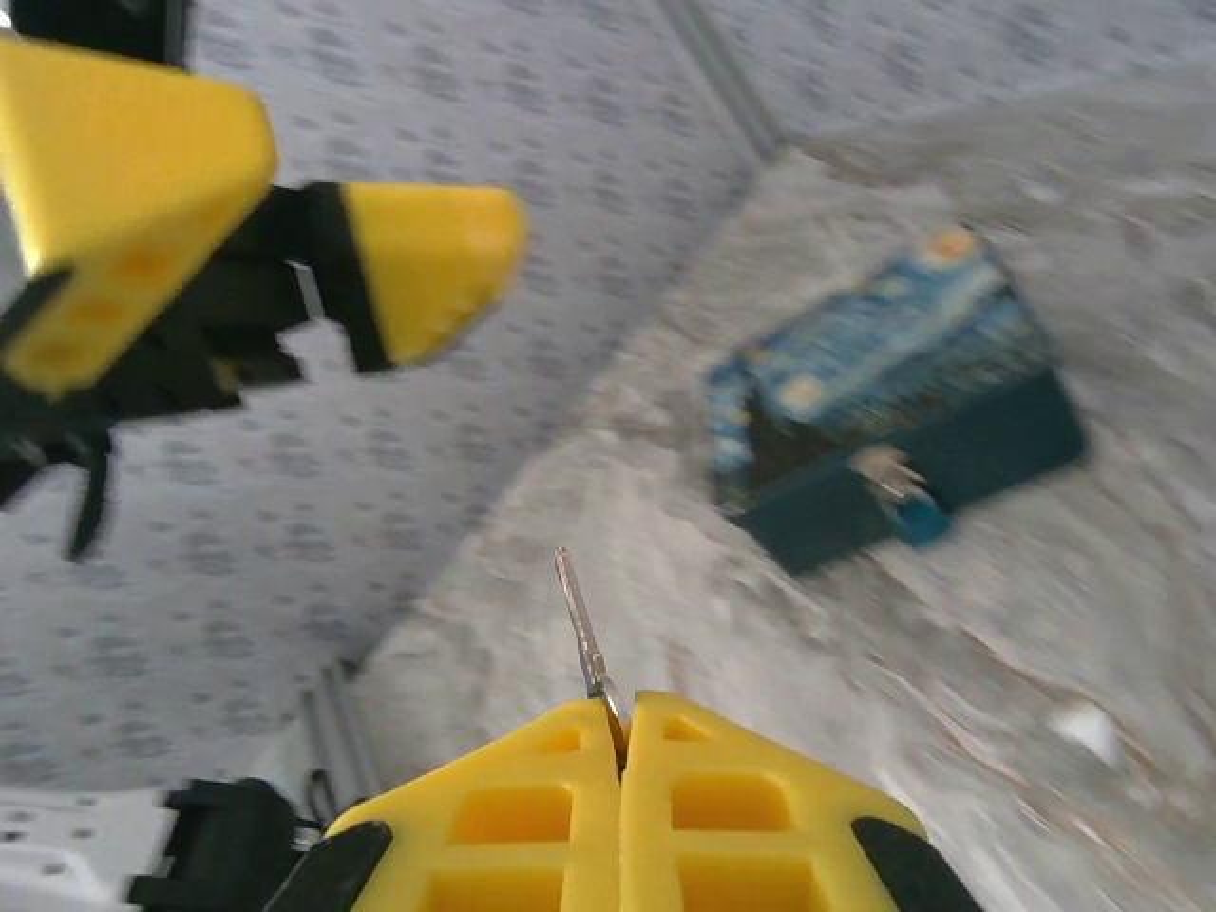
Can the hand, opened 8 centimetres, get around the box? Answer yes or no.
no

